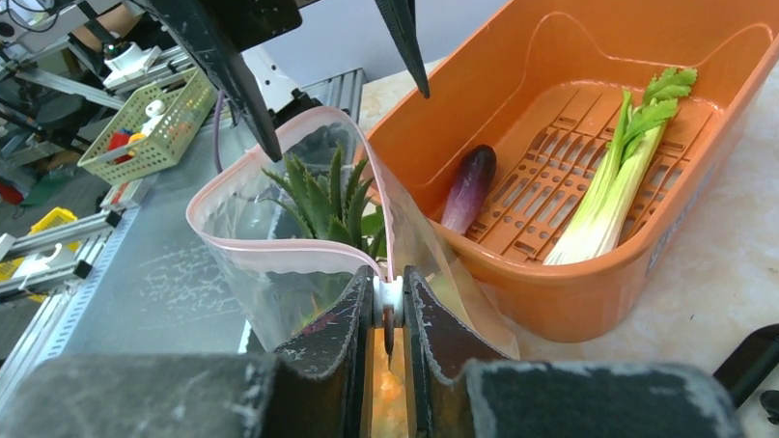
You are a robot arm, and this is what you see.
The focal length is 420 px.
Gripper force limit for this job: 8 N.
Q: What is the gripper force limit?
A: The gripper force limit is 8 N.
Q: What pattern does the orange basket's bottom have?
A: It has rows of slotted openings.
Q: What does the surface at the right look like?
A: It is a pale, light-coloured tabletop with a marbled look.
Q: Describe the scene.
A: A black gripper is at a clear plastic bag with a pinkish rim, which holds something with spiky green leaves. Beside it, an orange basket contains a celery-like stalk and a dark purple eggplant-like item. Another work surface and a pale yellow-green basket of items are in the background on the left.
Q: Is the leafy stalk at pixel 611,195 located at the right of the gripper, in this picture?
A: Yes
